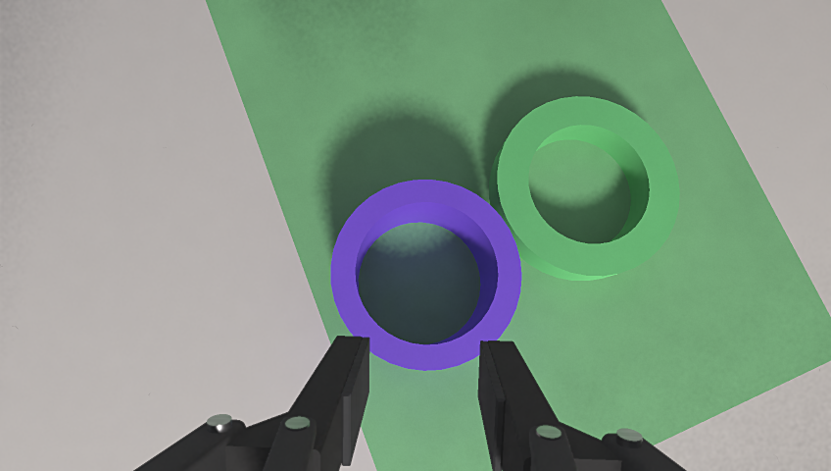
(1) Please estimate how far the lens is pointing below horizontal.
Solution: About 77°
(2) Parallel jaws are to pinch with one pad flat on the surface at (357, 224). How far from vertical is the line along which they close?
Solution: About 0°
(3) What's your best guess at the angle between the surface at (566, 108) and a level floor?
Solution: About 0°
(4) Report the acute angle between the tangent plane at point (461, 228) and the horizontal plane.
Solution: About 90°
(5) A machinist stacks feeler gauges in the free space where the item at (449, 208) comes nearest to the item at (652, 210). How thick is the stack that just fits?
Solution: About 10 mm
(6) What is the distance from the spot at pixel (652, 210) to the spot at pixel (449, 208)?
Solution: About 129 mm
